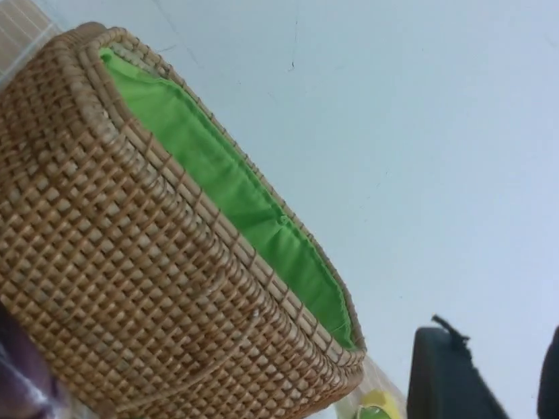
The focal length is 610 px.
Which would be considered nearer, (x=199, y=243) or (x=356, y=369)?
(x=199, y=243)

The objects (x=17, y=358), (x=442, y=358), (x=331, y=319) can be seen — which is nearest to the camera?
(x=442, y=358)

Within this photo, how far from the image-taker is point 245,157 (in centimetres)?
46.7

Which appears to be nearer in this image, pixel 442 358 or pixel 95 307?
pixel 442 358

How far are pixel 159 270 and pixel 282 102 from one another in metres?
0.491

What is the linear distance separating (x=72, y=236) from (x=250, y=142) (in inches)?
19.91

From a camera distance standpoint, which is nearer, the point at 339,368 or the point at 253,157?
the point at 339,368

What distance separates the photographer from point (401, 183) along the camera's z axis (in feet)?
2.641

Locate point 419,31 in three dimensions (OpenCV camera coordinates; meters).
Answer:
(0.160, -0.204, 0.704)

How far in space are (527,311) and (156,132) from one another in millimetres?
688

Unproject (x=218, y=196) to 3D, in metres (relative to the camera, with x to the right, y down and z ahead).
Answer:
(-0.044, -0.010, 0.441)

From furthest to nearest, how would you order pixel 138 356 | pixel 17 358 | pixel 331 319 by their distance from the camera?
pixel 331 319 → pixel 138 356 → pixel 17 358

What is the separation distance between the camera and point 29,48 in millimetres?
592

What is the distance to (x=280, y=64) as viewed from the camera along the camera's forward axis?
0.730 metres

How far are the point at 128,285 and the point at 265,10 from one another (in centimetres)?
48.7

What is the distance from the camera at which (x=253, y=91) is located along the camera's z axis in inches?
29.37

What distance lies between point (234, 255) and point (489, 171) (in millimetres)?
570

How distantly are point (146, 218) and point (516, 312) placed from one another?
2.469 feet

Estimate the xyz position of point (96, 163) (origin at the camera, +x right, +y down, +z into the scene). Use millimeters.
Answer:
(-82, -21, 272)

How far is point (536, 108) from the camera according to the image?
74.1 centimetres

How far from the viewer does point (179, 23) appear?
2.317ft

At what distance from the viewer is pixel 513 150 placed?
2.531ft

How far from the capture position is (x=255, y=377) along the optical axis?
32.3 cm
